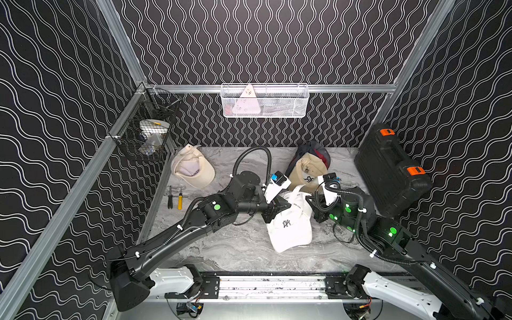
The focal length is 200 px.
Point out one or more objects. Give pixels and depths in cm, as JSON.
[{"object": "cream cap with text", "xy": [188, 164], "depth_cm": 113.8}, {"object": "pink triangle card", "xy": [242, 106], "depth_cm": 89.3}, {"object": "black wire basket", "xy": [147, 126], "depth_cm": 80.9}, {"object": "black tool case", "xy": [382, 161], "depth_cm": 89.1}, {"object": "aluminium back crossbar", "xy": [150, 88], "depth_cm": 92.7}, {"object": "grey and red cap", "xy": [316, 149], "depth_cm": 116.6}]
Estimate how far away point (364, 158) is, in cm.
103.5
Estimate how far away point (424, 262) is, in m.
0.435
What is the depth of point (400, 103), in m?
0.948
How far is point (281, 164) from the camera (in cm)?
117.5
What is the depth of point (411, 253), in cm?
44.4
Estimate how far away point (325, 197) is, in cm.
58.7
